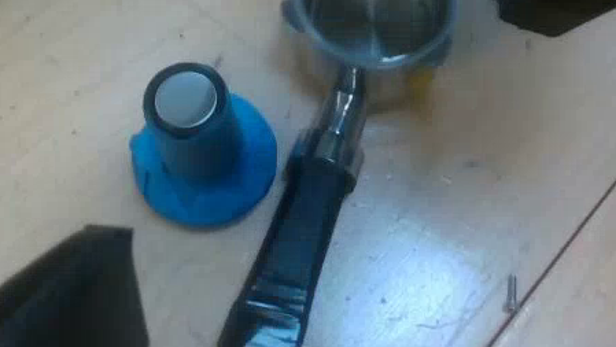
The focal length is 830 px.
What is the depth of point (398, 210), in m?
0.313
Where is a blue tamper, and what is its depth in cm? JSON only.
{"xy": [203, 151], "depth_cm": 25.7}
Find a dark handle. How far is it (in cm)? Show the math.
Position in the image: (265, 327)
Endpoints: (259, 254), (319, 273)
Size in the image = √((319 - 259)² + (273 - 254)²) = 63 px
Physical size ≈ 2.1 cm
Depth = focal length × physical size / size in the image = 830 × 2.1 / 63 = 27.7 cm
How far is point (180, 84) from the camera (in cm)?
24.8
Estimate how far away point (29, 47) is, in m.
0.317
